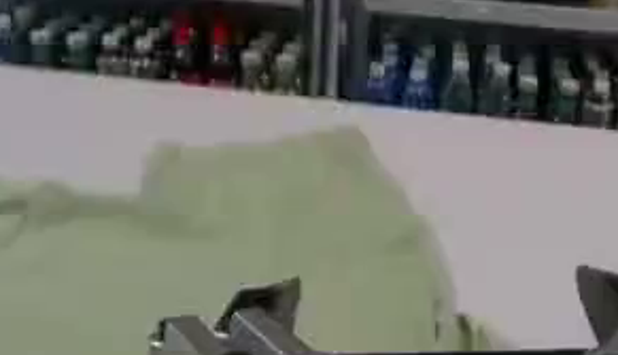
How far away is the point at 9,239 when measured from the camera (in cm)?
46.4

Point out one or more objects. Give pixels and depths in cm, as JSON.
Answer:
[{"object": "shirt", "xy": [15, 313], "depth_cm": 39.9}]

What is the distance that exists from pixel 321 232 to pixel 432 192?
99mm

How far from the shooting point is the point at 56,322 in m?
0.393

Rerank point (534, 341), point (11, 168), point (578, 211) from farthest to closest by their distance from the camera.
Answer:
point (11, 168), point (578, 211), point (534, 341)

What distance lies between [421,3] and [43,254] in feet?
3.243

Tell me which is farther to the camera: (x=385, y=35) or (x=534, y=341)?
(x=385, y=35)

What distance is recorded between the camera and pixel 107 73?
150.6 centimetres

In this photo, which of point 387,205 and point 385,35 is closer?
point 387,205

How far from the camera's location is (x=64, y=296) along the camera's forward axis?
41.1 cm

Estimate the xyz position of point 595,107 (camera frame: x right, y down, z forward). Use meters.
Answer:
(0.556, -0.135, 1.292)

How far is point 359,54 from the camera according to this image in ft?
4.519

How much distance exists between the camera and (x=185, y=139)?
0.590 metres

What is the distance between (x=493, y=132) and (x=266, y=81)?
0.891 m

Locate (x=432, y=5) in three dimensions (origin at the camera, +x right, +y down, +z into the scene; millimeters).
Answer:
(232, -322, 1289)

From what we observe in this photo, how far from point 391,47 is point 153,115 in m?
0.930

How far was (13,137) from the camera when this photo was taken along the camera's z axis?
590 mm

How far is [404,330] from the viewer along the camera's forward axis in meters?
0.379
